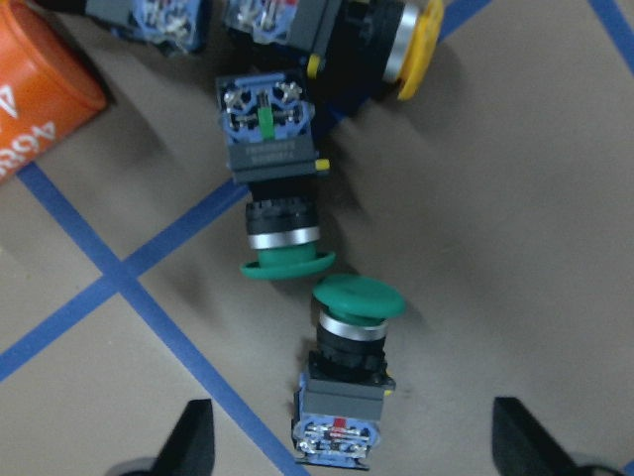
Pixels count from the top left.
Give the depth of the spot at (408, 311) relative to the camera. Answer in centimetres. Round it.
22 centimetres
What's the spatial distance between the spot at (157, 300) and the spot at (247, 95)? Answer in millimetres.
102 millimetres
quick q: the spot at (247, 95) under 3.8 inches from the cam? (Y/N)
N
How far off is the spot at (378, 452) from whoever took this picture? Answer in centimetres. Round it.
23 centimetres
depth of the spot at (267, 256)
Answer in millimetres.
178 millimetres
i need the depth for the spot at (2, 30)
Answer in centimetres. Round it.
15 centimetres
